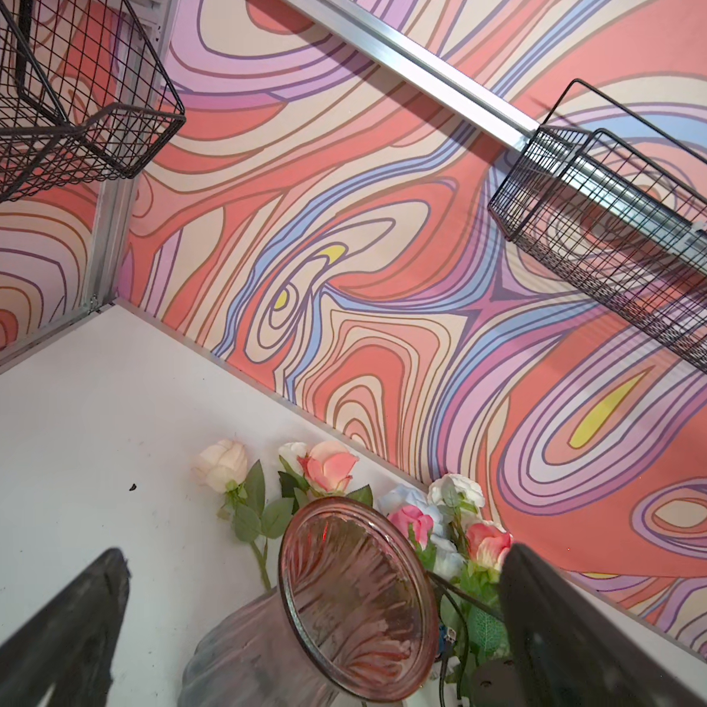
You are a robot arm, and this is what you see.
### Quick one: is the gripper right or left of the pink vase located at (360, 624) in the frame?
Left.

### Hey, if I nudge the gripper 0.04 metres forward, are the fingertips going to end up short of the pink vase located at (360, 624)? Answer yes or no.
Yes.

